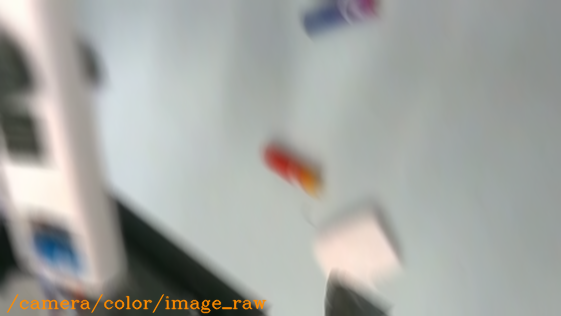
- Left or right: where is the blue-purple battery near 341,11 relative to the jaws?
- right
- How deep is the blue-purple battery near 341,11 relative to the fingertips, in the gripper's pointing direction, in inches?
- 7.0 in
